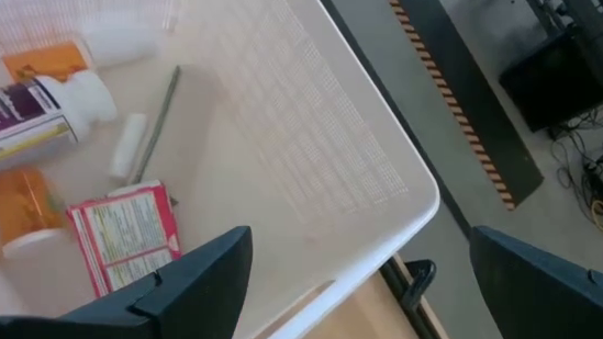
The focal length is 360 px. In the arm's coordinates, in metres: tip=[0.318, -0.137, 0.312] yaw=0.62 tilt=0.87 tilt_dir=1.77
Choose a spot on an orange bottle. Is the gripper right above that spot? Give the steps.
Orange bottle: at (21, 203)
Spot straight below the gripper: (217, 312)
Offset right in the picture ≈ -0.177 m
Offset up in the picture ≈ 0.077 m
Picture right, in the arm's axes = (cos(yaw), sin(yaw)) = (cos(0.62), sin(0.62)) = (0.814, 0.581)
Picture up, in the arm's axes = (-sin(yaw), cos(yaw)) = (-0.581, 0.814)
Move = offset right × picture right + offset up × picture up = -0.177 × (0.814, 0.581) + 0.077 × (-0.581, 0.814) = (-0.189, -0.040) m
Target = tip + move = (0.318, -0.137) + (-0.189, -0.040) = (0.129, -0.177) m
Distance to move = √((-0.189)² + (-0.040)²) = 0.193 m
Lined up (within 0.02 m)? 0.193 ≥ 0.02, so no
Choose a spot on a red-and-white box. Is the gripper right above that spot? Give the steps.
Red-and-white box: at (120, 233)
Spot straight below the gripper: (217, 312)
Offset right in the picture ≈ -0.099 m
Offset up in the picture ≈ 0.059 m
Picture right, in the arm's axes = (cos(yaw), sin(yaw)) = (cos(0.62), sin(0.62)) = (0.814, 0.581)
Picture up, in the arm's axes = (-sin(yaw), cos(yaw)) = (-0.581, 0.814)
Move = offset right × picture right + offset up × picture up = -0.099 × (0.814, 0.581) + 0.059 × (-0.581, 0.814) = (-0.115, -0.009) m
Target = tip + move = (0.318, -0.137) + (-0.115, -0.009) = (0.203, -0.146) m
Distance to move = √((-0.115)² + (-0.009)²) = 0.115 m
Lined up (within 0.02 m)? 0.115 ≥ 0.02, so no
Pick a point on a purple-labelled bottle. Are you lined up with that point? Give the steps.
Purple-labelled bottle: at (37, 110)
Spot straight below the gripper: (217, 312)
Offset right in the picture ≈ -0.181 m
Offset up in the picture ≈ 0.154 m
Picture right, in the arm's axes = (cos(yaw), sin(yaw)) = (cos(0.62), sin(0.62)) = (0.814, 0.581)
Picture up, in the arm's axes = (-sin(yaw), cos(yaw)) = (-0.581, 0.814)
Move = offset right × picture right + offset up × picture up = -0.181 × (0.814, 0.581) + 0.154 × (-0.581, 0.814) = (-0.237, 0.020) m
Target = tip + move = (0.318, -0.137) + (-0.237, 0.020) = (0.081, -0.117) m
Distance to move = √((-0.237)² + 0.020²) = 0.238 m
Lined up (within 0.02 m)? 0.238 ≥ 0.02, so no
